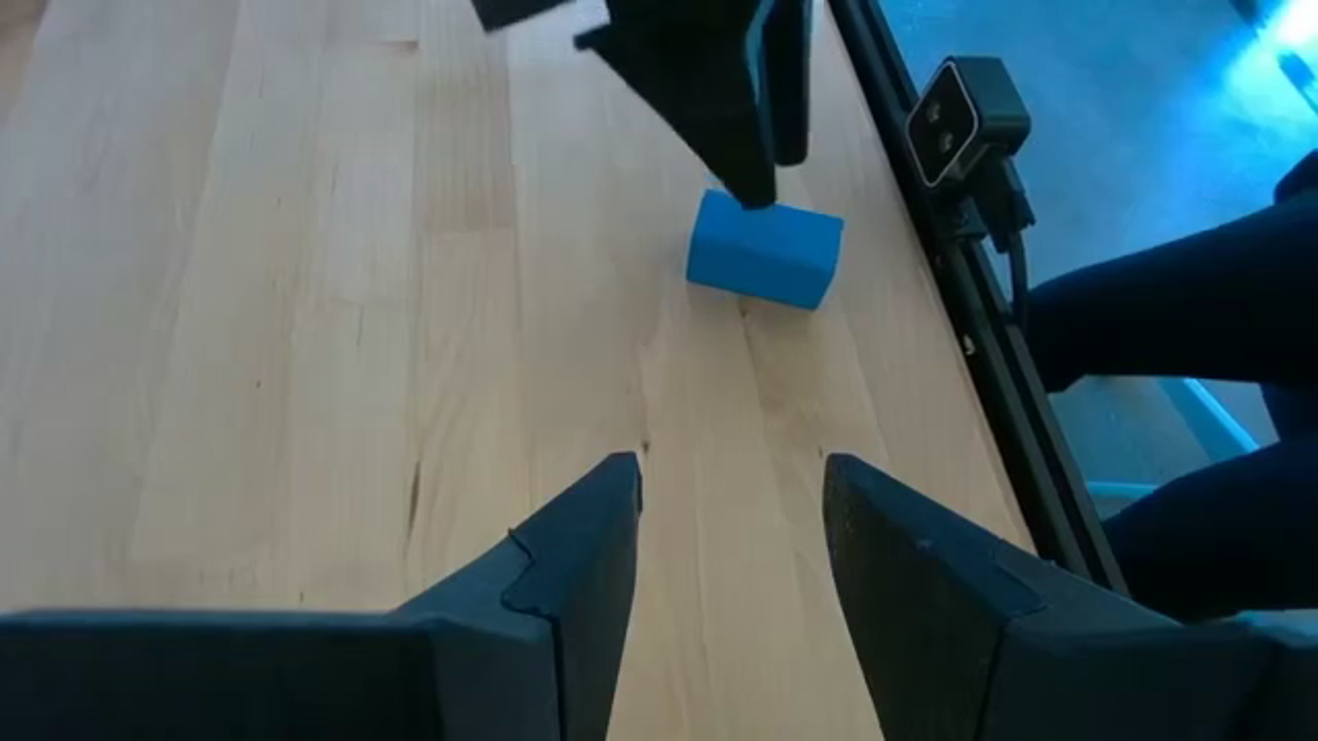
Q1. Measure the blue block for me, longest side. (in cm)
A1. 6.1 centimeters

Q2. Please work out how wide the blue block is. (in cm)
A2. 3.9 centimeters

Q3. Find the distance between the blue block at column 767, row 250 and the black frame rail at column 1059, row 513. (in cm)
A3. 15.9 centimeters

